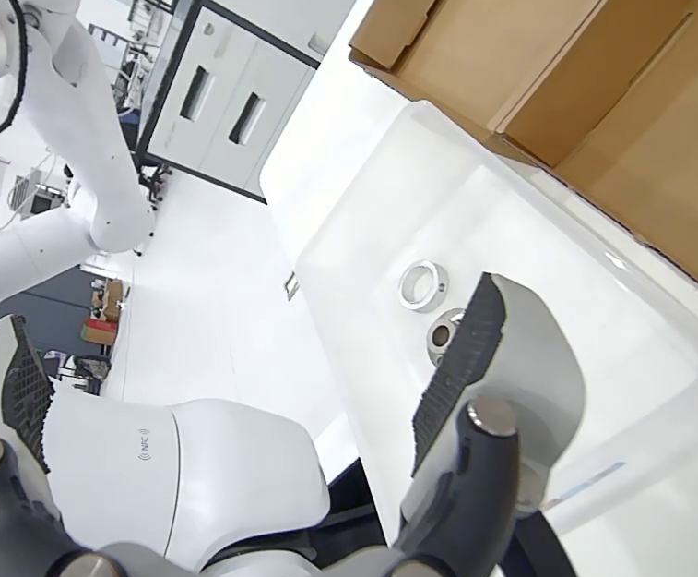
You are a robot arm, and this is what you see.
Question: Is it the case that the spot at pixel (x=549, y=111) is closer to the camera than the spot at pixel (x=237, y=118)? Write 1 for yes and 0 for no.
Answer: 1

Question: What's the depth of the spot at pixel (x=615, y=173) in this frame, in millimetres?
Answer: 337 mm.

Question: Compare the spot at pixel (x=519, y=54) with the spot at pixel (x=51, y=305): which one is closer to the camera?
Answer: The spot at pixel (x=519, y=54).

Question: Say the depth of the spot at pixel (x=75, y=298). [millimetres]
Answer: 3969 mm.

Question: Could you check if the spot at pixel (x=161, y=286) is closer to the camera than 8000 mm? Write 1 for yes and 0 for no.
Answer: 1

